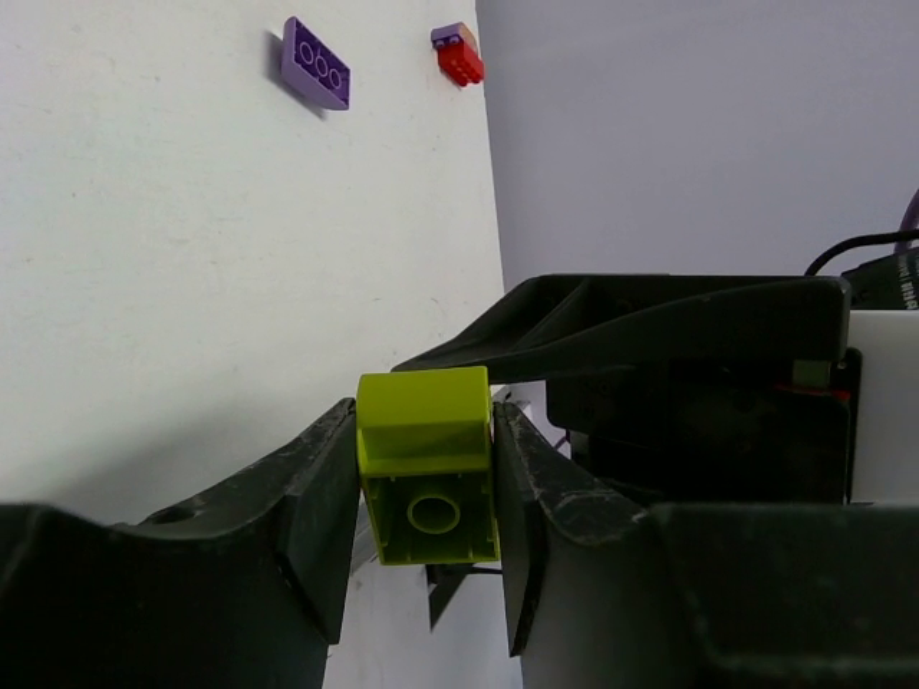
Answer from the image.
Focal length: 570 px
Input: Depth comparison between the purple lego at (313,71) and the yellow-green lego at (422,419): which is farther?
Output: the purple lego
